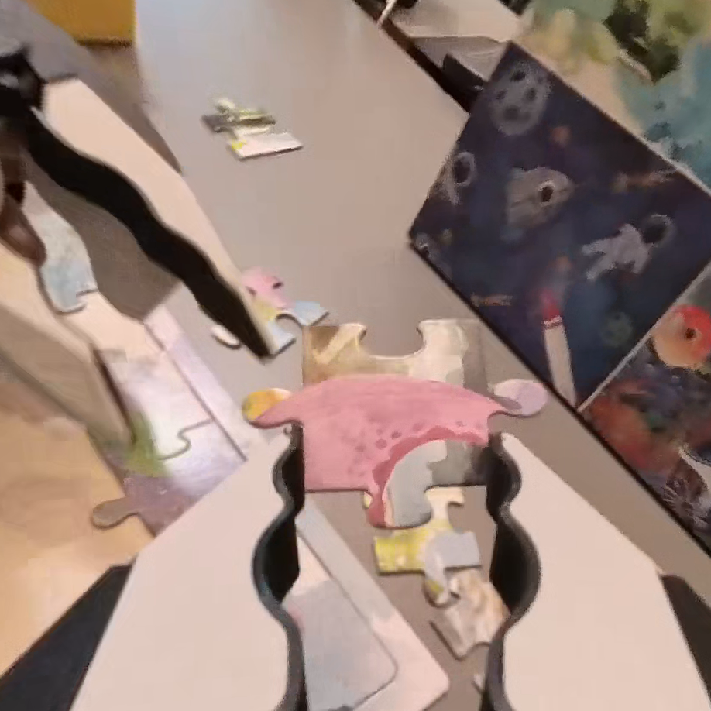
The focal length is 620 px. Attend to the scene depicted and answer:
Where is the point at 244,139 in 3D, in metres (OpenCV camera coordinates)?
(-0.066, -0.125, 0.440)

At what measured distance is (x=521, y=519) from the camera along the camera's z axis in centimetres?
9.8

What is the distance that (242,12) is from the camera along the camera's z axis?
0.568m

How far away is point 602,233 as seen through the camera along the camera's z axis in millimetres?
310

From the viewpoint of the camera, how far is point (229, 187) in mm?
402

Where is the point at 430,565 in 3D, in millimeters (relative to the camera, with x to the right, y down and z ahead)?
(32, 88, 241)

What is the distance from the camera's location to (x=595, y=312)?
312 millimetres

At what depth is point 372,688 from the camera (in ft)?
0.658

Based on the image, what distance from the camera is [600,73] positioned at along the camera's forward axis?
0.312 metres

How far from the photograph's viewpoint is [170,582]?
0.086m

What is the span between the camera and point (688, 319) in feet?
0.922

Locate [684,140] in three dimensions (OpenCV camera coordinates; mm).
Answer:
(143, -86, 285)
